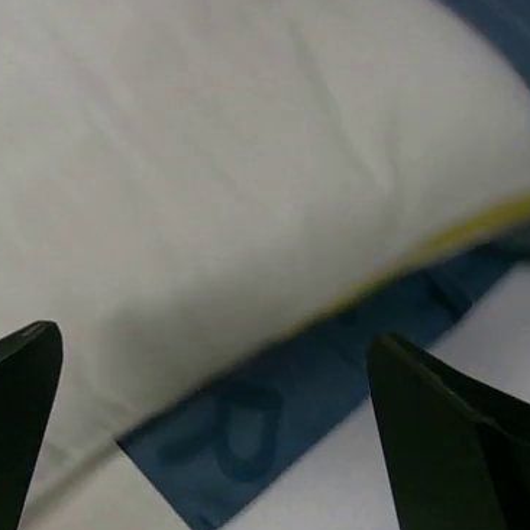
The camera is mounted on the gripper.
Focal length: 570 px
How far away is the soft white pillow near (152, 138) from the hand's fingertips, in millimeters? A rough figure will do.
=> Around 83 mm.
